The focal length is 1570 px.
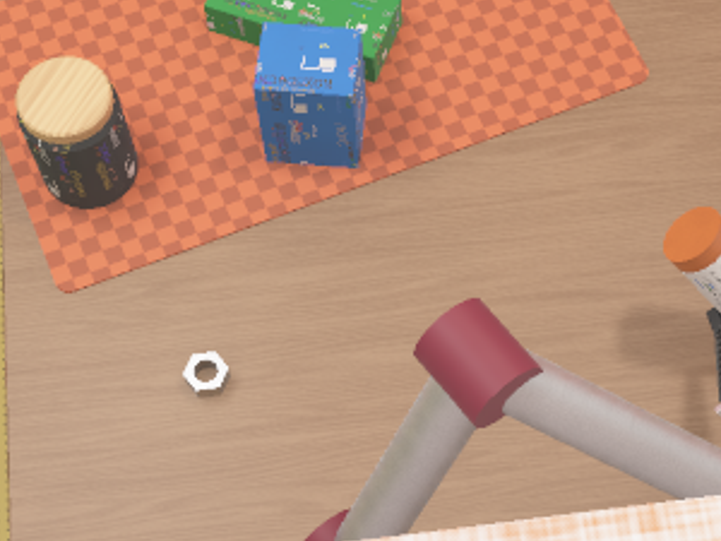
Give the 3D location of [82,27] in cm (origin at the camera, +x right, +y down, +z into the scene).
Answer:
(-25.2, -22.0, 146.7)

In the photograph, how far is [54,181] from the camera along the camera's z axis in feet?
4.407

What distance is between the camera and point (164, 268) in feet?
4.446

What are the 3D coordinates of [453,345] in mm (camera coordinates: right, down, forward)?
(54, 43, 911)

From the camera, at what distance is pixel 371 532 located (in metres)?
1.025

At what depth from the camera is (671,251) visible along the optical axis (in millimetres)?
1198

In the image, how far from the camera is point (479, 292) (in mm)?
1333

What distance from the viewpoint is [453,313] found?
0.918 meters

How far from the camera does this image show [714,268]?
1183mm

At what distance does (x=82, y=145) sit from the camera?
4.234 feet

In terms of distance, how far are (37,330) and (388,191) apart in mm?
322

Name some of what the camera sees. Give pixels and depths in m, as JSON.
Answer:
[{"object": "box", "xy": [311, 94], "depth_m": 1.292}, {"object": "jar", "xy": [78, 133], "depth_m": 1.277}]
